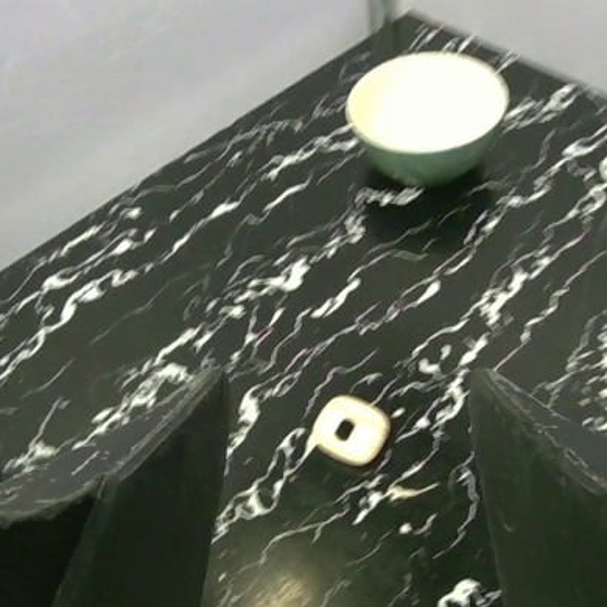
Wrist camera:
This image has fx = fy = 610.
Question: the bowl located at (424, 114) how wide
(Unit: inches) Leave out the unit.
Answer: 6.1

